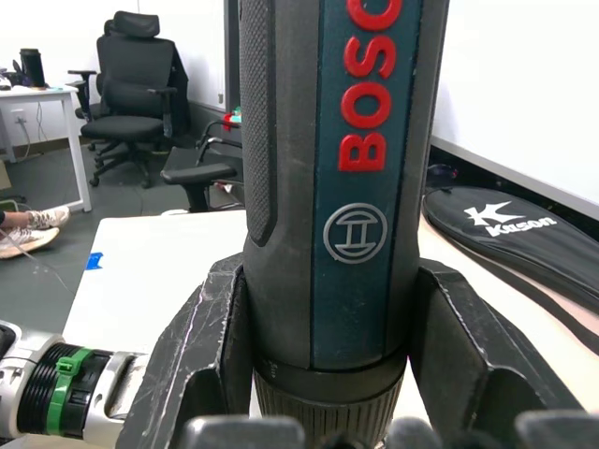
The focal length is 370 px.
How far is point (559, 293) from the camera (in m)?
0.476
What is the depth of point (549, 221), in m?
0.617
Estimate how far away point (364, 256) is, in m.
0.066
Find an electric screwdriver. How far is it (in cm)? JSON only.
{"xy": [340, 75], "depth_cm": 5.8}
